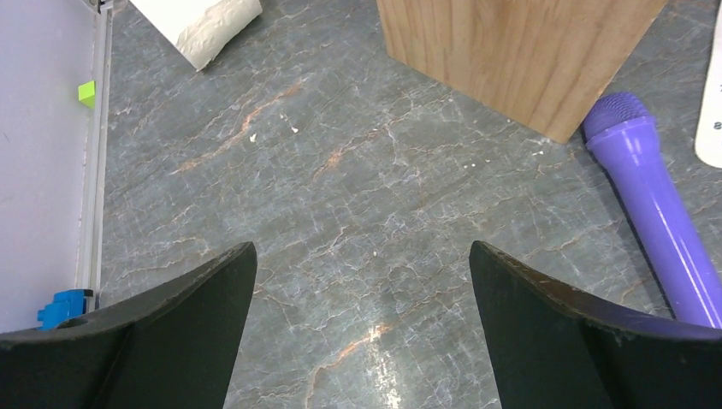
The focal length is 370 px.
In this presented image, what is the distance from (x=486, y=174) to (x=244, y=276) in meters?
0.261

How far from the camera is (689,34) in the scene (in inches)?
13.14

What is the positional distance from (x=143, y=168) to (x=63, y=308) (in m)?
0.158

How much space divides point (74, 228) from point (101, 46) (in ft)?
0.843

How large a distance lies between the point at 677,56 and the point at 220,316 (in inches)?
16.97

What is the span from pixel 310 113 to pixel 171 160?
16.5cm

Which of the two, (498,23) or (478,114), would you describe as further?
(478,114)

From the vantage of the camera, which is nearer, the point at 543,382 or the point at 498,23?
the point at 543,382

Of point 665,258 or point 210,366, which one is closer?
point 210,366

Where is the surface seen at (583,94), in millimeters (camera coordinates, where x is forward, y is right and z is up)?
(263, 161, 79)

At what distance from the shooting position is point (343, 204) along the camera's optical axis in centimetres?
35.6

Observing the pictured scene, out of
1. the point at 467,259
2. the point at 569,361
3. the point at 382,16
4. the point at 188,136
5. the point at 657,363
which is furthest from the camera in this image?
the point at 188,136

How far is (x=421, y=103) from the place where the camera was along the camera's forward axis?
0.370 m

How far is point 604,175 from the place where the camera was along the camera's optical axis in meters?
0.313

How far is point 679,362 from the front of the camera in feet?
0.166

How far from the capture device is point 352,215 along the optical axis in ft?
1.150

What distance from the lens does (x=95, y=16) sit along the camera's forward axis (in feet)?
1.841

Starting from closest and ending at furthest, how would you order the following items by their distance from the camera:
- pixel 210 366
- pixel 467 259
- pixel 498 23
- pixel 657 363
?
pixel 657 363
pixel 210 366
pixel 498 23
pixel 467 259

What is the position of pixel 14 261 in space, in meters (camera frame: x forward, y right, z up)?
(0.388, -0.359, -0.059)

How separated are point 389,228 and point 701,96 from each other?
296 mm

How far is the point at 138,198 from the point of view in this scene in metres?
0.408

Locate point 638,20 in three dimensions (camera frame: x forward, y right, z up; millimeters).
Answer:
(193, 148, 98)

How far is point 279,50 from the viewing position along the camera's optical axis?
42.7cm
